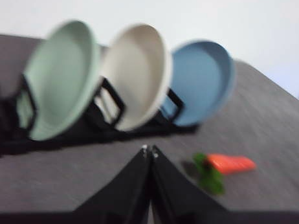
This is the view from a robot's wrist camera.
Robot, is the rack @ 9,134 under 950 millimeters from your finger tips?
Yes

